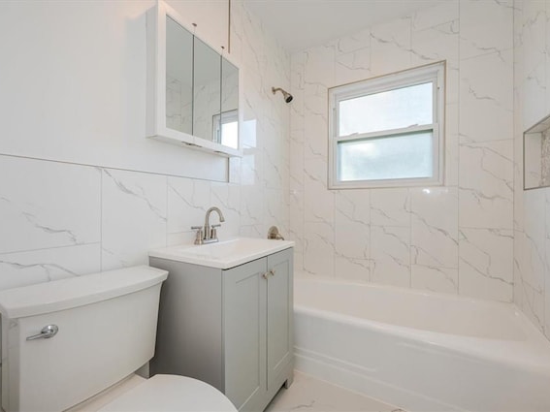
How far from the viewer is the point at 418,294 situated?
1.97m

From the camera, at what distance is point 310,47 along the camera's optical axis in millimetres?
2483

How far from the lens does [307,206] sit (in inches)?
99.0

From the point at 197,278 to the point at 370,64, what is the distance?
86.8 inches

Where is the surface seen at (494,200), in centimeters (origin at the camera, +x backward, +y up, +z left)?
(-180, 4, -153)

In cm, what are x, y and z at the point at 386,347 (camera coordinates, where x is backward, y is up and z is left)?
(-143, -78, -62)

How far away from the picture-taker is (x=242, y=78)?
5.91 ft

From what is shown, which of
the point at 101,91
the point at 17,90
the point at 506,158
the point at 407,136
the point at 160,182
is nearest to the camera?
the point at 17,90

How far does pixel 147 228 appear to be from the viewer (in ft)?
4.18

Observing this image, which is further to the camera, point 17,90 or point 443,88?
point 443,88

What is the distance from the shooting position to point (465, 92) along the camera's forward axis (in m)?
1.88

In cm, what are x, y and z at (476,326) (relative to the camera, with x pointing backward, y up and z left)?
(-176, -82, -137)

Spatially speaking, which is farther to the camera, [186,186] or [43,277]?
[186,186]

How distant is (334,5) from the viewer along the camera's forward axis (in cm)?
195

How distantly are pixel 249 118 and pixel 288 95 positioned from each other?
0.58m

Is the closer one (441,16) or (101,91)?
(101,91)

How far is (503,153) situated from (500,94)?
1.33ft

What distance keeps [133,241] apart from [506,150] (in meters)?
2.38

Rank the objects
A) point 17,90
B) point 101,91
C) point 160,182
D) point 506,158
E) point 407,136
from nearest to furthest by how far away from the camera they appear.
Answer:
point 17,90
point 101,91
point 160,182
point 506,158
point 407,136

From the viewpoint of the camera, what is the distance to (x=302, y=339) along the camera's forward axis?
168cm

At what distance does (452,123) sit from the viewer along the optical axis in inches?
75.5

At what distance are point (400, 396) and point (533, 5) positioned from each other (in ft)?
7.47

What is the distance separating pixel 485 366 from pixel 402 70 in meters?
2.05
